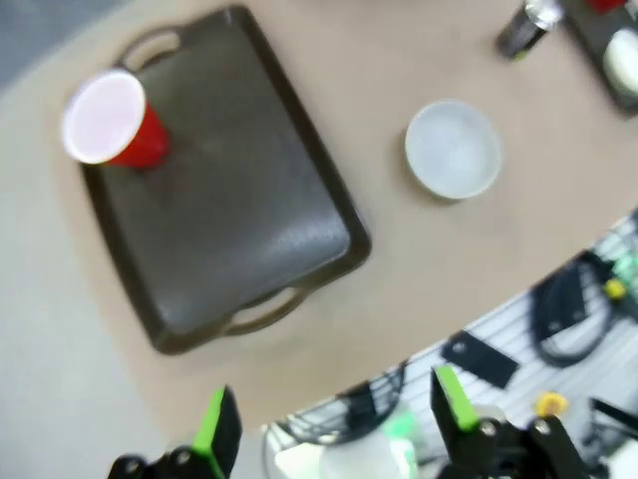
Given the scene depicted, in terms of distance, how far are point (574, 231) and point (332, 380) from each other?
1.237 feet

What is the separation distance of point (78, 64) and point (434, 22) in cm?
51.5

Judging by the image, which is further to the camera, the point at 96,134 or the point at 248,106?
the point at 248,106

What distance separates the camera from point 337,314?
41.7 centimetres

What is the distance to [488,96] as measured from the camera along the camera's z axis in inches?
16.18

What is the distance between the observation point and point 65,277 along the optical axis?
40.0 centimetres

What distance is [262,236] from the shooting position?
408 millimetres

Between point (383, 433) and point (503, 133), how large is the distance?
0.501m

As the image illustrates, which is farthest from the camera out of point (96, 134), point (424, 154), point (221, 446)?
point (424, 154)

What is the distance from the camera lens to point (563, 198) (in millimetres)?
400

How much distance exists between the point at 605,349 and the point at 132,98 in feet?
2.814

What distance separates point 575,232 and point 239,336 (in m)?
0.457

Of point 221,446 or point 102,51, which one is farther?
point 102,51

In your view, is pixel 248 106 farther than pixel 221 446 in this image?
Yes

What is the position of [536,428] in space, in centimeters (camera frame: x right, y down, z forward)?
(6.6, 5.3, 8.1)

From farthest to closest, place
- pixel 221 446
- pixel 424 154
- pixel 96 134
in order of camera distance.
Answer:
1. pixel 424 154
2. pixel 96 134
3. pixel 221 446

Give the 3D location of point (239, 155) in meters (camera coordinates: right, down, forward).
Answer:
(-0.084, -0.108, 0.409)

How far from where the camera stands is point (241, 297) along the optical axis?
1.335 feet

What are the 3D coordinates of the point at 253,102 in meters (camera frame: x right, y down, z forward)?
(-0.069, -0.174, 0.409)

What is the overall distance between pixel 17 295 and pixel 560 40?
0.906 m

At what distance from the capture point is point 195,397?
0.399 m

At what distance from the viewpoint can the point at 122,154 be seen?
1.029 feet

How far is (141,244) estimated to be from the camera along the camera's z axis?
15.81 inches
